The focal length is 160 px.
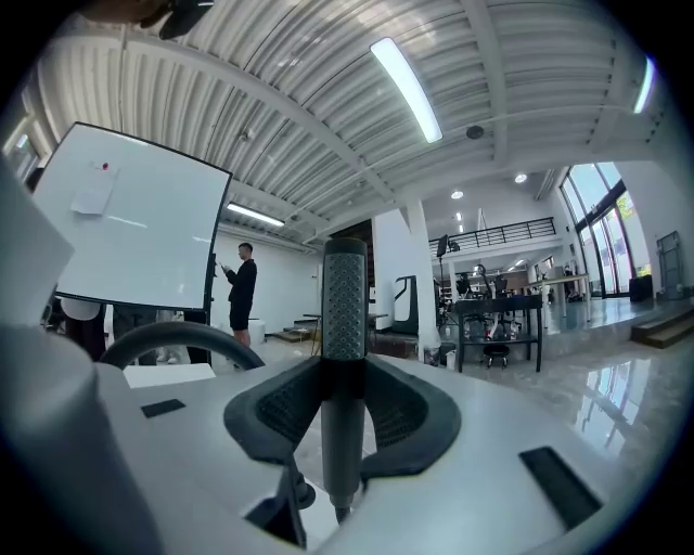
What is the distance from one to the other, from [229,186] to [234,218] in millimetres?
1423

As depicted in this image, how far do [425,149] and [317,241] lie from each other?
11.863ft

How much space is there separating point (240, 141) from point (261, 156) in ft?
1.268

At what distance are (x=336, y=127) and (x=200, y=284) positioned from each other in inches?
84.18

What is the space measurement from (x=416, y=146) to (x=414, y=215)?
114.4 cm

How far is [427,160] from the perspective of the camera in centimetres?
203.5

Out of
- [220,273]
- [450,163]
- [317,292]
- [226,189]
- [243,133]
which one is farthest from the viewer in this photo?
[317,292]

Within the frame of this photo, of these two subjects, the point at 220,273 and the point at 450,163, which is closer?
the point at 450,163

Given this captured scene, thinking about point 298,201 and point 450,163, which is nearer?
point 450,163

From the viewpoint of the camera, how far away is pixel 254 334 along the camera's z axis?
324.1 cm

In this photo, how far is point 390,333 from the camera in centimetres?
286.5

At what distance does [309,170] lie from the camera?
2.318 m

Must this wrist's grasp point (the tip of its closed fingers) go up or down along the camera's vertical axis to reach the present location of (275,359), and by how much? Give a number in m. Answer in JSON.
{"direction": "down", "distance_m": 1.319}

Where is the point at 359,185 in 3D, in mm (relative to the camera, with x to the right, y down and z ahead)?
(282, -1581, 2711)

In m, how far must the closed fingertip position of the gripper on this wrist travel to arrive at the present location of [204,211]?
1.123

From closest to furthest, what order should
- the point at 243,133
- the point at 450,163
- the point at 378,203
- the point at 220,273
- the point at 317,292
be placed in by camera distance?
the point at 243,133 < the point at 450,163 < the point at 378,203 < the point at 220,273 < the point at 317,292

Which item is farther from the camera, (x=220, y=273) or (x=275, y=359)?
(x=220, y=273)

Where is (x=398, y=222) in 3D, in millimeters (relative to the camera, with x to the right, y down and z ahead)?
(1474, -1390, 4177)

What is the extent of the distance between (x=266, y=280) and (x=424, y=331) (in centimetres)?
394.2

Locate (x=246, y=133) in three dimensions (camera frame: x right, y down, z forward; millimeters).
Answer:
(-1222, -1775, 1505)

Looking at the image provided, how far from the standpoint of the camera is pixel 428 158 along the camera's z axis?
198.5 centimetres

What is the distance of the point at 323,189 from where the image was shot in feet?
9.136

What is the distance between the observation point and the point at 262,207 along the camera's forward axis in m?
3.208

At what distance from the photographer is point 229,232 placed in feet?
11.371

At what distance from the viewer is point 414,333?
2602 mm

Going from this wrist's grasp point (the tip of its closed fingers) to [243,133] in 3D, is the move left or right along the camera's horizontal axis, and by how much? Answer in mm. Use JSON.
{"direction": "left", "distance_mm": 1252}

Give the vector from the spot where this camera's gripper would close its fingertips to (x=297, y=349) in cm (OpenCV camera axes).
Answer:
(-88.6, 141.1, 285.6)
